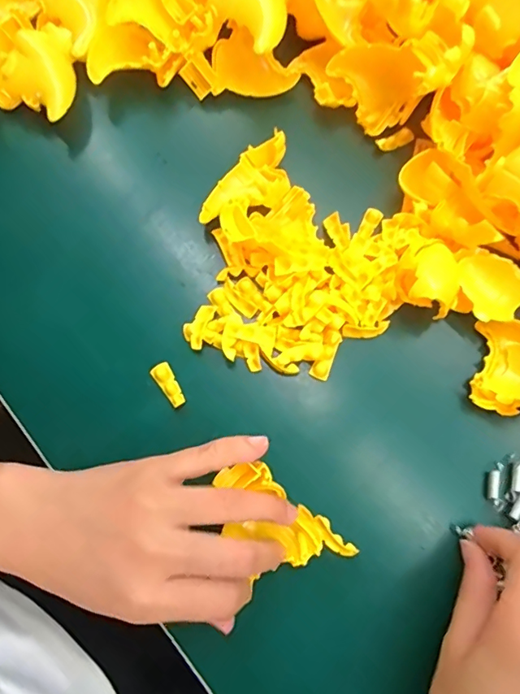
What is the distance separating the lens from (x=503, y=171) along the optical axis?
278mm

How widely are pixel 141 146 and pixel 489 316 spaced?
11.14 inches

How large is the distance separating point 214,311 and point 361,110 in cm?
17.4

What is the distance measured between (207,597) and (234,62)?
34.4 centimetres

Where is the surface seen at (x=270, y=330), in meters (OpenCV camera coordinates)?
(0.007, -0.010, 0.296)

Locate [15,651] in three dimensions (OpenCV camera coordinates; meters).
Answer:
(-0.150, 0.186, 0.296)

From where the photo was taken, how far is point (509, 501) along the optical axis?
27.6 centimetres

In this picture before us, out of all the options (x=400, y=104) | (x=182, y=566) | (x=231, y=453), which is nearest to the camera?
(x=182, y=566)

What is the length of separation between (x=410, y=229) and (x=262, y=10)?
6.61 inches

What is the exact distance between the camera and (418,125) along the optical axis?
0.333 metres

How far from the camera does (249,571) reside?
0.742ft

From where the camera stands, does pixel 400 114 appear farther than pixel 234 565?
Yes

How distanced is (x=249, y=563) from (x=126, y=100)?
0.332 m

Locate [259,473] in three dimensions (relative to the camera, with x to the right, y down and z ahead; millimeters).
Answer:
(0, 65, 249)

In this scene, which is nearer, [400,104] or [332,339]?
[332,339]

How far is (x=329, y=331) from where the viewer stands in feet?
0.973

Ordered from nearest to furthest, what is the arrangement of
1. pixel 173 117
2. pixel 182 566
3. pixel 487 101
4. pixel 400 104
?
pixel 182 566 → pixel 487 101 → pixel 400 104 → pixel 173 117

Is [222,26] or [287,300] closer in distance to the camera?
[287,300]

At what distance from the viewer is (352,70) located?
1.070 ft

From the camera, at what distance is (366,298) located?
295 millimetres

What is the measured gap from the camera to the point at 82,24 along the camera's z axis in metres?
0.340

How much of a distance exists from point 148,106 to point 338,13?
0.150 m

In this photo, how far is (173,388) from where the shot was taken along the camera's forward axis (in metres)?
0.293
